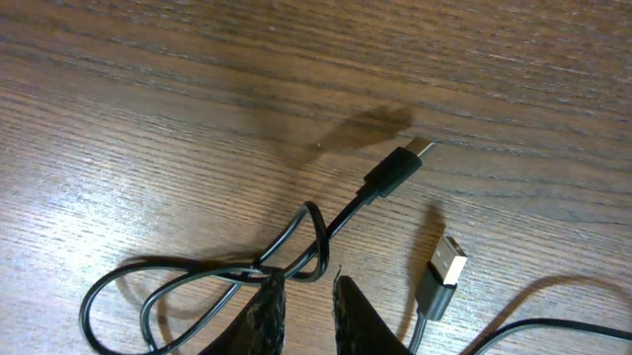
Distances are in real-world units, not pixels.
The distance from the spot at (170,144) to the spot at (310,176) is 5.1 centimetres.
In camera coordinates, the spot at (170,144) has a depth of 11.4 centimetres.
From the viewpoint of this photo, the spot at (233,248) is 12.6 centimetres away.
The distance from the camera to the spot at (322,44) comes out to 9.9 centimetres.
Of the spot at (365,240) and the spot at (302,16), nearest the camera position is the spot at (302,16).
